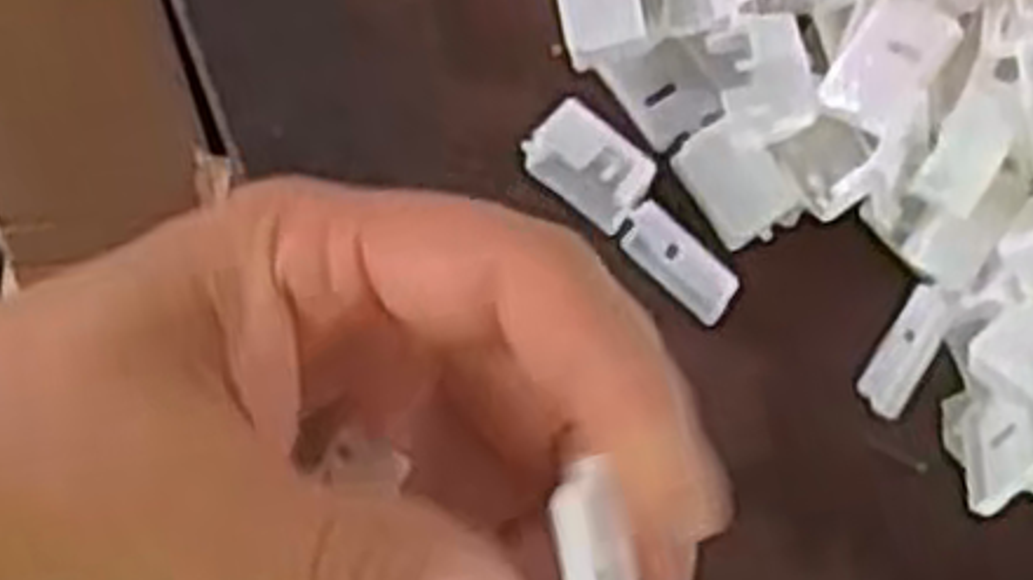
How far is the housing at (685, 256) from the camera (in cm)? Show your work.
Edges: (628, 218), (728, 310)
True size ≈ 2.9 cm
Apparent size = sqrt((728 - 628)^2 + (310 - 218)^2) = 136 px
Focal length ≈ 1670 px
Depth = focal length * true size / apparent size = 1670 * 2.9 / 136 = 35.6 cm
